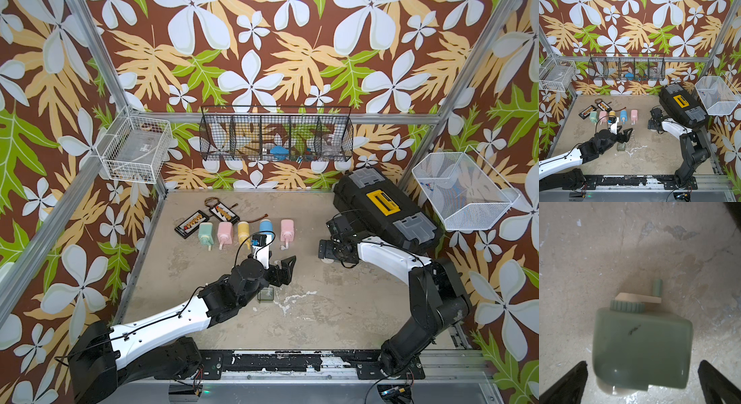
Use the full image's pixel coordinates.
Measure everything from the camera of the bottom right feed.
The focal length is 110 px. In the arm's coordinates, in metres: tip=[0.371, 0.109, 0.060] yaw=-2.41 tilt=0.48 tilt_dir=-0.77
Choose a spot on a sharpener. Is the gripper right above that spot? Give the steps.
Sharpener: at (642, 341)
Going straight down, the gripper lands at: (642, 367)
Offset right in the image ≈ -0.001 m
Offset up in the image ≈ 0.023 m
Image right, in the arm's axes = (cos(yaw), sin(yaw)) = (cos(-2.41), sin(-2.41)) = (-0.744, -0.668)
Image up, in the arm's axes = (-sin(yaw), cos(yaw)) = (0.668, -0.744)
Move = offset right × image right + offset up × image up = -0.001 × (-0.744, -0.668) + 0.023 × (0.668, -0.744) = (0.016, -0.016) m
Target = tip + move = (0.371, 0.109) + (0.016, -0.016) = (0.387, 0.093) m
Distance to move = √(0.016² + (-0.016)²) = 0.023 m
Lined up (within 0.02 m)? 0.023 ≥ 0.02, so no
